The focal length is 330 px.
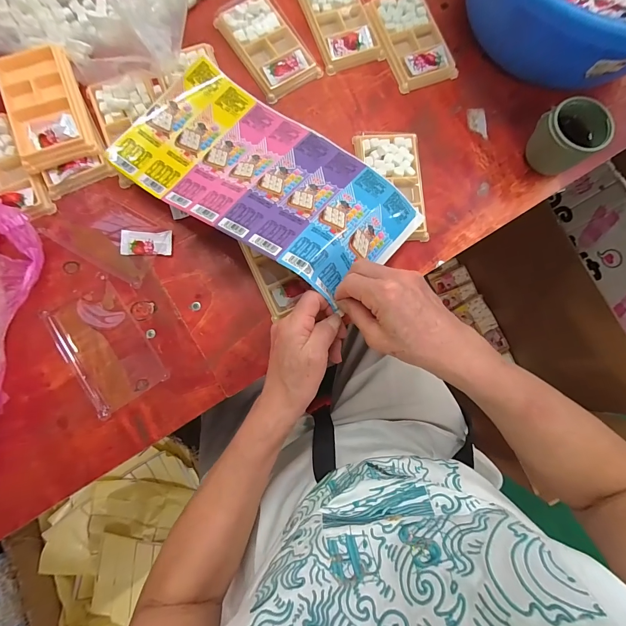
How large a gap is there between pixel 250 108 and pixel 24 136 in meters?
0.257

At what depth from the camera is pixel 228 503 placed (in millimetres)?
282

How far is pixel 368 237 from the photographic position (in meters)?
0.354

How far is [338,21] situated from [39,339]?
529mm

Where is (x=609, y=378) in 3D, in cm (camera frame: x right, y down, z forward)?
(62.8, 13.8, 69.7)

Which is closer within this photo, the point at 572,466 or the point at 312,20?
the point at 572,466

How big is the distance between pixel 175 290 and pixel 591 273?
0.767 metres

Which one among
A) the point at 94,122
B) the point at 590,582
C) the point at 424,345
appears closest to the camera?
the point at 590,582

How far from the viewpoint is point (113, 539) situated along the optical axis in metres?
0.747

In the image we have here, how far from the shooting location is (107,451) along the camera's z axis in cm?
35.2

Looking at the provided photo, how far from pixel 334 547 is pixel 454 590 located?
0.075 m

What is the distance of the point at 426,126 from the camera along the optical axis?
422 mm

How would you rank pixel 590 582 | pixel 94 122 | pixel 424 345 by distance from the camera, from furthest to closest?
1. pixel 94 122
2. pixel 424 345
3. pixel 590 582

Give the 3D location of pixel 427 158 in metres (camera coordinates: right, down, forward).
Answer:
(0.146, -0.197, 0.420)

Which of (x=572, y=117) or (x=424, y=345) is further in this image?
(x=572, y=117)

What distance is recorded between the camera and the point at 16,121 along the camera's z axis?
0.374 metres

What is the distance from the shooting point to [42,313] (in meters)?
0.363

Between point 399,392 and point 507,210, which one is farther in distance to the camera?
point 399,392

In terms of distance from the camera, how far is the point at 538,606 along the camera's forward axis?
165 millimetres

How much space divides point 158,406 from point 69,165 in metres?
0.302

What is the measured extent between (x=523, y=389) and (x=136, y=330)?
0.382 meters

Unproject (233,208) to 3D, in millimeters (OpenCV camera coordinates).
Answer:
(-82, -109, 342)

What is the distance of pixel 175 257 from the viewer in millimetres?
383
